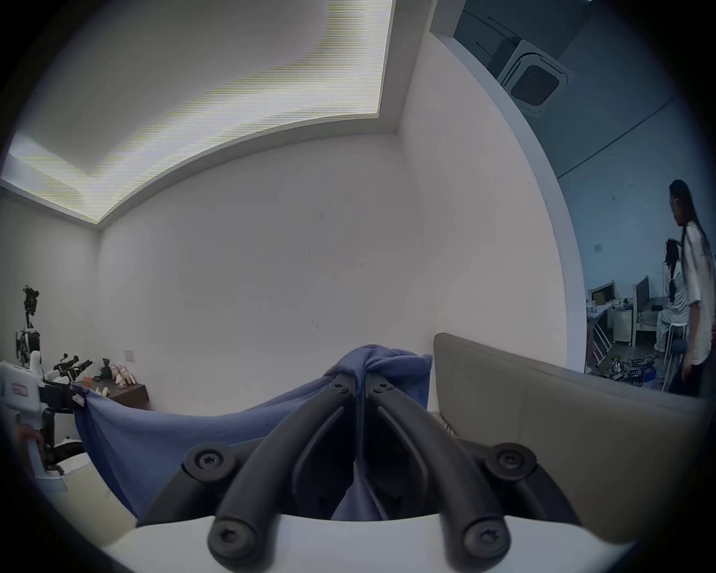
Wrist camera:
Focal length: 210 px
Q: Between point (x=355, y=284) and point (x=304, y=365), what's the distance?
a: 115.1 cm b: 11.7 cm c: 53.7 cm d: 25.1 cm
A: c
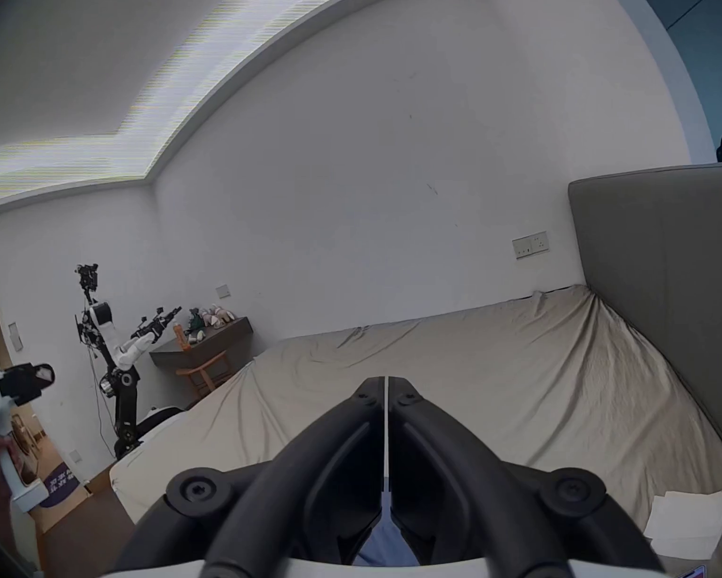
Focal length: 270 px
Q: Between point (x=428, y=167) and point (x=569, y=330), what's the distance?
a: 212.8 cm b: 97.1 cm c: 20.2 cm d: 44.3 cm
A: b
